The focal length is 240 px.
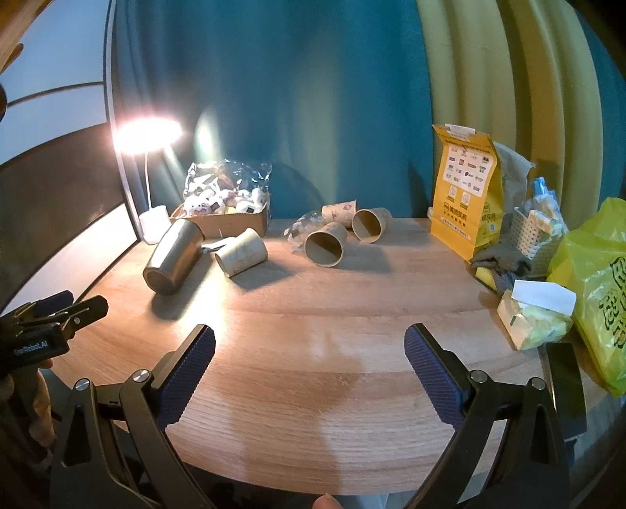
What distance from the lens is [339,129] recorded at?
51.2 cm

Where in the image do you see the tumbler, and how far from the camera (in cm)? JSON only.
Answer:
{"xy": [174, 257], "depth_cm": 39.1}

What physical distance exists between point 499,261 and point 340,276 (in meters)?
0.291

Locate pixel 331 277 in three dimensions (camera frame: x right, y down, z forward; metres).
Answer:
(0.037, 0.036, 0.420)

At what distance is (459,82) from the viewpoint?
38.4cm

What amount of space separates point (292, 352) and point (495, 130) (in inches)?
26.75

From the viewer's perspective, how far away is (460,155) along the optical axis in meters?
0.382

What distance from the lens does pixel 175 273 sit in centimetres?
38.4

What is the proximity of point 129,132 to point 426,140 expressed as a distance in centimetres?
71.1

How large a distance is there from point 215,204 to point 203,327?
0.491m

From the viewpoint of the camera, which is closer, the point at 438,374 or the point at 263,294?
the point at 438,374

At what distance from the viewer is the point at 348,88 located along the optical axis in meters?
0.450

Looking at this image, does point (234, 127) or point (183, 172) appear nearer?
point (234, 127)

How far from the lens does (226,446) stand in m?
0.183

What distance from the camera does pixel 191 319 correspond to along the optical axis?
34.2cm

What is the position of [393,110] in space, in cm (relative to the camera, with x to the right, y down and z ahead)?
(19.6, -34.6, 47.1)

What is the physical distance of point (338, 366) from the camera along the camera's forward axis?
0.270 m
